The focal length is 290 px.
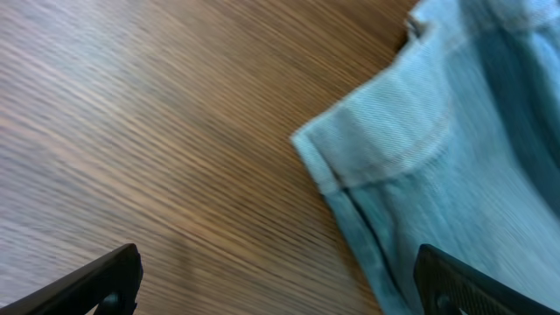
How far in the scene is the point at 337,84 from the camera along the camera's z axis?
6.00 inches

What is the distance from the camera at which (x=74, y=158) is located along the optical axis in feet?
0.397

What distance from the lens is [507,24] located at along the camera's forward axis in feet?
0.564

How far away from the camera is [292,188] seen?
147mm

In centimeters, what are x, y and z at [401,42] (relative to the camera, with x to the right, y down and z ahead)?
(6.9, -6.7, 16.3)

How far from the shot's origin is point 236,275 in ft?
0.462

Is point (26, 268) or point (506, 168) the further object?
point (506, 168)

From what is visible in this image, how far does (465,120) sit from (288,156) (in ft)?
0.389

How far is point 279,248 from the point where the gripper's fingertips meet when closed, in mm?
53

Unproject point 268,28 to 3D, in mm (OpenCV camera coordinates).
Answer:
(-6, -65, 142)

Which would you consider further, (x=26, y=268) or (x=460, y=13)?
(x=460, y=13)

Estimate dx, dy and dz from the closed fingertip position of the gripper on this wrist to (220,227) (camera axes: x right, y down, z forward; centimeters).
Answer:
(-2.8, 0.0, 4.3)

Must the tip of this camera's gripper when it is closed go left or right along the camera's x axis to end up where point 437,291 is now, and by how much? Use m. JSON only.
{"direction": "right", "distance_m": 0.047}

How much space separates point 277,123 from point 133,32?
0.077m

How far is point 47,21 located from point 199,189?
0.310 ft

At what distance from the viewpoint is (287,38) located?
145mm

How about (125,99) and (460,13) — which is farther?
(460,13)

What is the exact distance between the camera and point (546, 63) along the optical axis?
17.8cm

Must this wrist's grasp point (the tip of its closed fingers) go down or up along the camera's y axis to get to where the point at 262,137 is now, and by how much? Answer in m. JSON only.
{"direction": "up", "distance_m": 0.044}

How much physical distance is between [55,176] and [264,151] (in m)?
0.091

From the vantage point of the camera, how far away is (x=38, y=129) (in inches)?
4.61

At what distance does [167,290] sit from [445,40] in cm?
20.3

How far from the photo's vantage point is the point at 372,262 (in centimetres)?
15.3

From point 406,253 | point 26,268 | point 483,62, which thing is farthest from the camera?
point 483,62

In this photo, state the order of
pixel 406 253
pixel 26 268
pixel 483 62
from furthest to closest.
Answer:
pixel 483 62 > pixel 406 253 > pixel 26 268

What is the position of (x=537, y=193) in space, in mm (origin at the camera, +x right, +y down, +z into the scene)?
(179, 25, 196)

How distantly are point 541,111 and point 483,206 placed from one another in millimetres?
75
